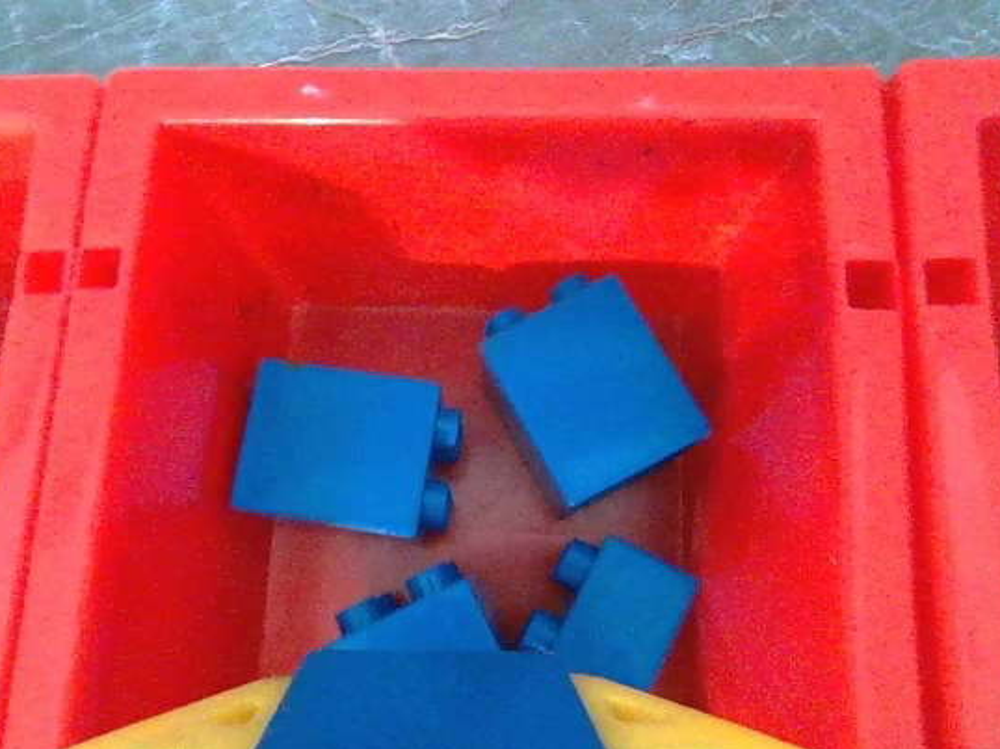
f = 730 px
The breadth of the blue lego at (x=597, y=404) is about 3.3 cm.
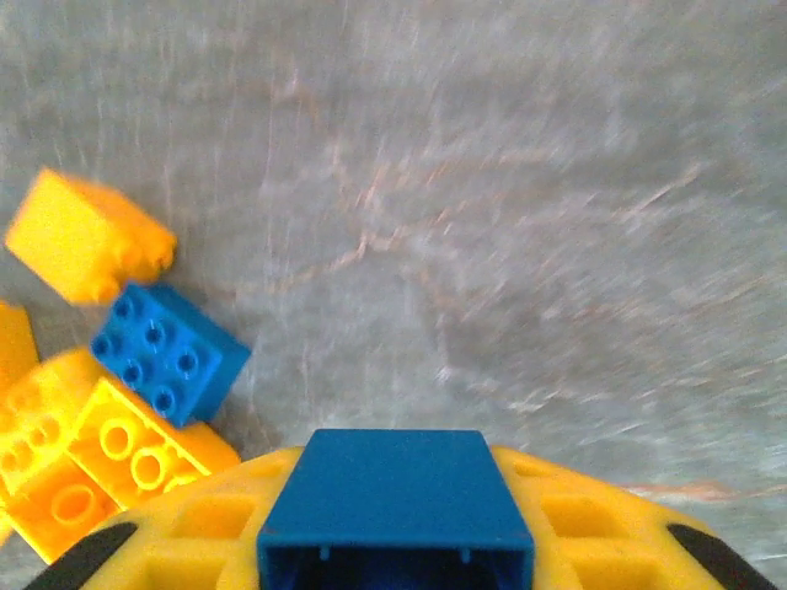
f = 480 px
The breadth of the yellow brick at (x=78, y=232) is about 4.7 cm.
